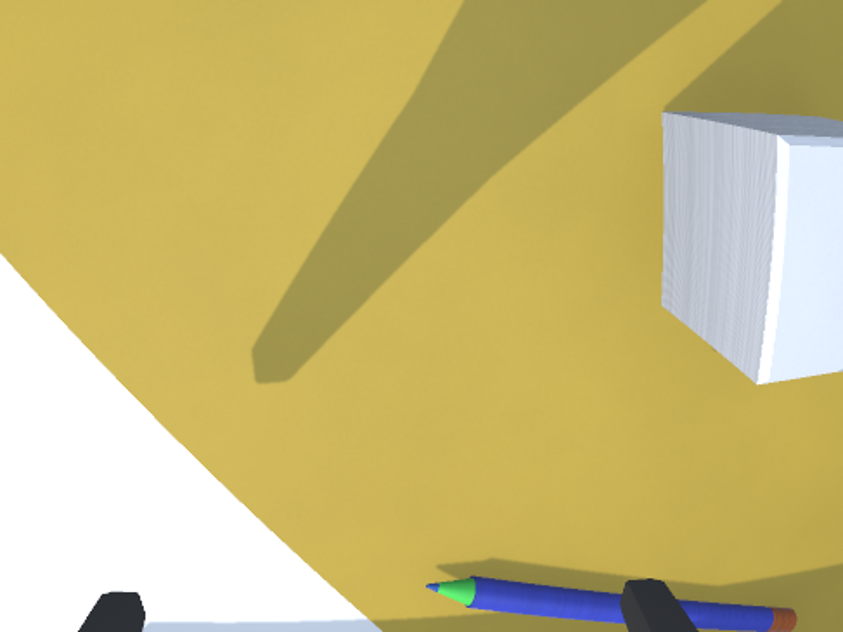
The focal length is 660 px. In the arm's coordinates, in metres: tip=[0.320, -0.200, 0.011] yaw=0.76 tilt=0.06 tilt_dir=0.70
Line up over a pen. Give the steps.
Pen: pixel (603, 605)
Going straight down, the gripper lands at: (369, 473)
Gap right in the image ≈ 0.061 m
Gap up in the image ≈ -0.043 m
Image right, in the arm's axes = (cos(yaw), sin(yaw)) = (cos(0.76), sin(0.76)) = (0.725, 0.689)
Image up, in the arm's axes = (-sin(yaw), cos(yaw)) = (-0.689, 0.725)
Move = gap right × image right + gap up × image up = 0.061 × (0.725, 0.689) + (-0.043) × (-0.689, 0.725) = (0.074, 0.011) m
Goal = tip + move = (0.320, -0.200) + (0.074, 0.011) = (0.394, -0.189) m
Length of the move = √(0.074² + 0.011²) = 0.075 m
Already lined up (within 0.02 m)? 0.075 ≥ 0.02, so no
